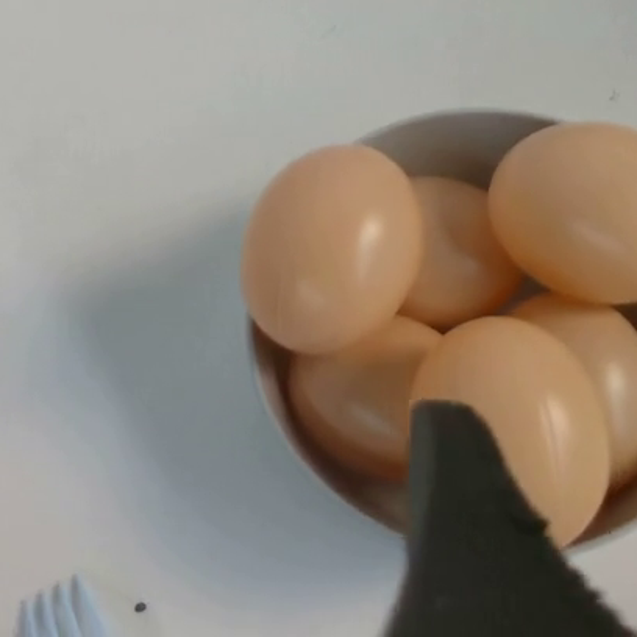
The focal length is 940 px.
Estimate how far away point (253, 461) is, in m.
0.264
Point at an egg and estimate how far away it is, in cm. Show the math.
Pixel: (600, 211)
Opposite edges: (601, 124), (601, 302)
Span in the image = 302 − 124 = 178 px
Physical span ≈ 4.3 cm
Distance from the camera = focal length × physical span ÷ span in the image = 940 × 4.3 ÷ 178 = 22.7 cm
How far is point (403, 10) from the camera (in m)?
0.329
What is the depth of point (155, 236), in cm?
29.7
